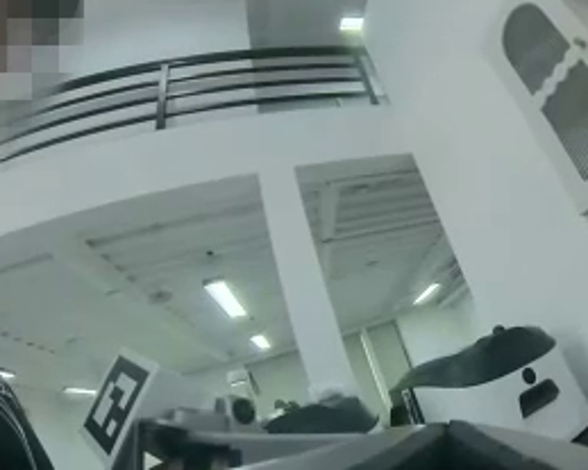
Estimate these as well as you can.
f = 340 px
Between point column 180, row 255 and point column 203, row 328, the nearer to the camera turns out to be point column 180, row 255.
The actual distance between point column 366, row 62 and point column 180, row 255 is close to 230 centimetres.
Of point column 452, row 409 and point column 366, row 62, the one in front from the camera's view is point column 452, row 409.
Of point column 496, row 294 and point column 523, row 366, the lower depth value goes to point column 523, row 366.
The camera sees point column 357, row 62 at a depth of 282 centimetres.
